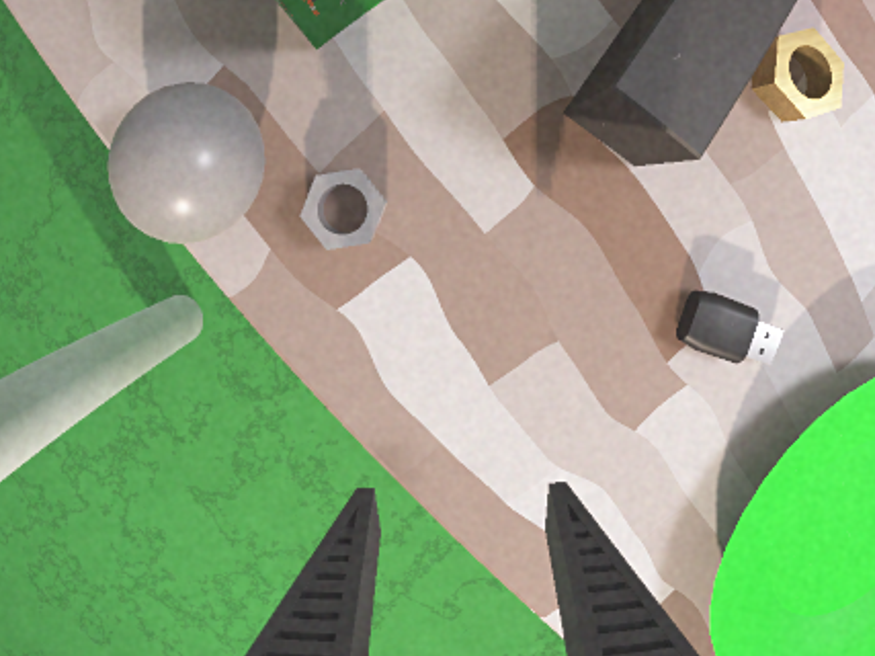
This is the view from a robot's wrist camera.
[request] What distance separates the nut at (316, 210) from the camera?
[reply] Looks like 145mm.
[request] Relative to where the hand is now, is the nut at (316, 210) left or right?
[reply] Left, I think.
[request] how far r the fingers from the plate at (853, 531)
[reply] About 170mm straight-line.
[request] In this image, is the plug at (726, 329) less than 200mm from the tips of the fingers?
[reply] yes
